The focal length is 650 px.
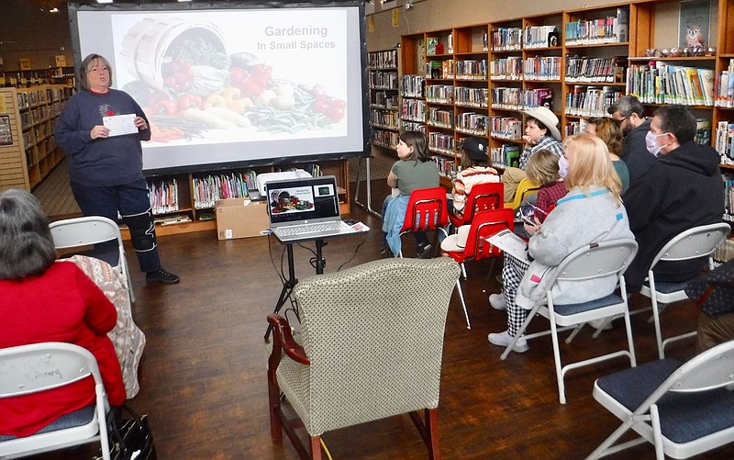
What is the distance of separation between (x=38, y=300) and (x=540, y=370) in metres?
2.46

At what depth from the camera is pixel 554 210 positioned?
3.14 m

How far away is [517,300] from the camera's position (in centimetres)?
332

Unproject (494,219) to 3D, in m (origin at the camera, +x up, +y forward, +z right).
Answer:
(0.06, 3.99, 0.78)

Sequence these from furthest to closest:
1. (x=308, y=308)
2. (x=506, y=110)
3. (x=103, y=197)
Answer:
(x=506, y=110)
(x=103, y=197)
(x=308, y=308)

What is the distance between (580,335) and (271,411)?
1.98 metres

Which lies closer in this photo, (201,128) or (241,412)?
(241,412)

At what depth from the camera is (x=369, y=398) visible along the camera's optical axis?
2.31 meters

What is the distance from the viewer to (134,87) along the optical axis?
6.18 metres

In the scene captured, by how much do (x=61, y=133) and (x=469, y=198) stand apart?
119 inches

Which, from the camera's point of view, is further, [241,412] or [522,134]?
[522,134]

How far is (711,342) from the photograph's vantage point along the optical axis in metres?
2.53

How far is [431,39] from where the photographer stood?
935 centimetres

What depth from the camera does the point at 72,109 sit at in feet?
15.5

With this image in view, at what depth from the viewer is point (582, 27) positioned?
6211mm

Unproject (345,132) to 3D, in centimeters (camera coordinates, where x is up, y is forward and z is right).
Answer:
(104, 696, -23)

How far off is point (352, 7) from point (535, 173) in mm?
3502

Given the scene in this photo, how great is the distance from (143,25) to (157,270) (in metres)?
2.43

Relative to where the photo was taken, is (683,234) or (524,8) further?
(524,8)

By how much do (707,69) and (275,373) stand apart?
4234 mm

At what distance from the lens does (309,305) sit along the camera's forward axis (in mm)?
2055

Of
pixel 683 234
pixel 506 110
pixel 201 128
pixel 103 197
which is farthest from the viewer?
pixel 506 110

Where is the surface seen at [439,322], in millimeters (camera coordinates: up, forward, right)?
(-333, 2328, 259)
